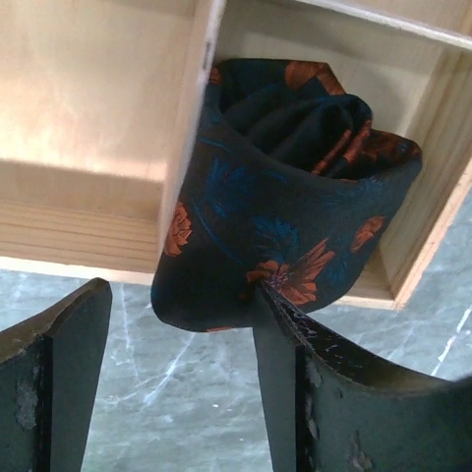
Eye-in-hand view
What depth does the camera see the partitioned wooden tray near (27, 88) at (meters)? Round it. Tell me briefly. The partitioned wooden tray near (27, 88) sits about 0.18 m away.
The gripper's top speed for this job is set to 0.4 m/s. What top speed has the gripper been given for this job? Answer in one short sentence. The gripper's top speed is set to 0.4 m/s.
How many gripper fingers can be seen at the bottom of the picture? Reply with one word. Two
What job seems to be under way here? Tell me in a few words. Moving fabric into or out of a compartment
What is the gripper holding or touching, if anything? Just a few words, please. A dark floral cloth
